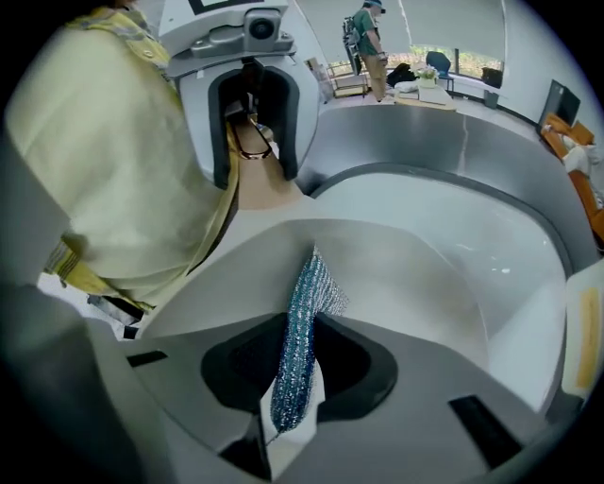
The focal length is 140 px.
Query: How far from the camera would you say the scrubber at column 301, row 331 is?
Result: 9.1 cm.
Query: What's the as-the-crow-flies distance from the scrubber at column 301, row 331 to the point at column 305, row 275?
Result: 4.2 cm.
Query: Determine whether the point at column 413, row 163 is positioned at a distance of less than 4.6 cm from the camera.
Result: No.
Query: the point at column 311, row 304 further from lens than the point at column 352, row 164
Result: No.
Query: Need the closer of the point at column 305, row 275 and the point at column 406, row 279 to the camera.
Result: The point at column 305, row 275.
